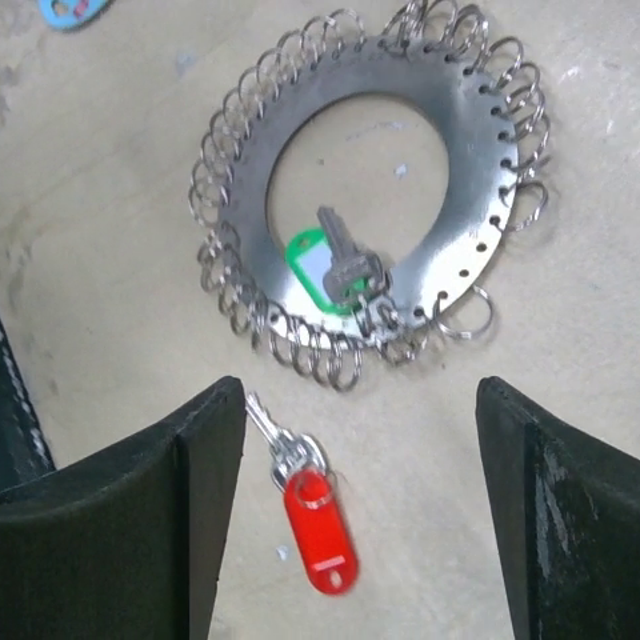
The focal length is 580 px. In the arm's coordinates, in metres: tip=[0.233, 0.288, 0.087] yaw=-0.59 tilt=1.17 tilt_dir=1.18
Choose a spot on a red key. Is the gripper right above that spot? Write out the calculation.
Red key: pixel (322, 539)
Spot straight below the gripper: (451, 411)
Gap right in the picture ≈ -0.052 m
Gap up in the picture ≈ -0.048 m
Picture right, in the arm's axes = (cos(yaw), sin(yaw)) = (cos(-0.59), sin(-0.59)) = (0.831, -0.556)
Picture up, in the arm's axes = (-sin(yaw), cos(yaw)) = (0.556, 0.831)
Move = gap right × picture right + gap up × picture up = -0.052 × (0.831, -0.556) + (-0.048) × (0.556, 0.831) = (-0.070, -0.011) m
Goal = tip + move = (0.233, 0.288) + (-0.070, -0.011) = (0.163, 0.277) m
Length of the move = √((-0.070)² + (-0.011)²) = 0.071 m
Lined up (within 0.02 m)? 0.071 ≥ 0.02, so no
